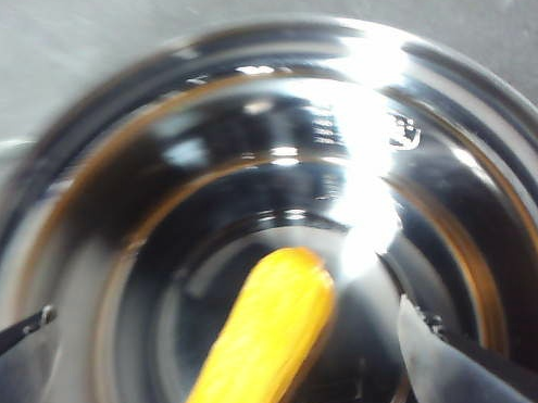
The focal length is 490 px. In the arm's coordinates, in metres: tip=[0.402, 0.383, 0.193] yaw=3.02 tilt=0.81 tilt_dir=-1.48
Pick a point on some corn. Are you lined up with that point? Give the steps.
Corn: pixel (247, 370)
Going straight down, the gripper lands at: (269, 363)
Gap right in the image ≈ -0.010 m
Gap up in the image ≈ -0.003 m
Image right, in the arm's axes = (cos(yaw), sin(yaw)) = (cos(3.02), sin(3.02)) = (-0.993, 0.121)
Image up, in the arm's axes = (-sin(yaw), cos(yaw)) = (-0.121, -0.993)
Move = gap right * image right + gap up * image up = -0.010 * (-0.993, 0.121) + (-0.003) * (-0.121, -0.993) = (0.010, 0.002) m
Target = tip + move = (0.402, 0.383) + (0.010, 0.002) = (0.412, 0.385) m
Distance to move = sqrt(0.010^2 + 0.002^2) = 0.010 m
Lined up (within 0.02 m)? 0.010 < 0.02, so yes
